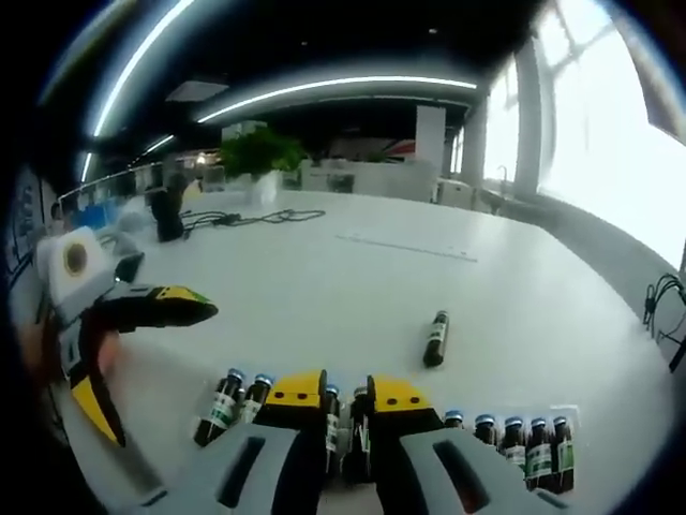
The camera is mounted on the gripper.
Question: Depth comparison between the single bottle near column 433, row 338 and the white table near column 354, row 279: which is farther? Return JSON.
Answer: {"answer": "white table"}

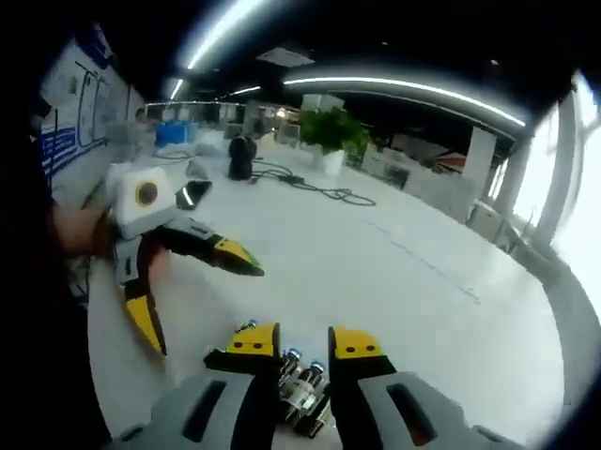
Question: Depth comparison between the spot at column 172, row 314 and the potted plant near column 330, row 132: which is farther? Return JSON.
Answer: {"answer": "potted plant near column 330, row 132"}

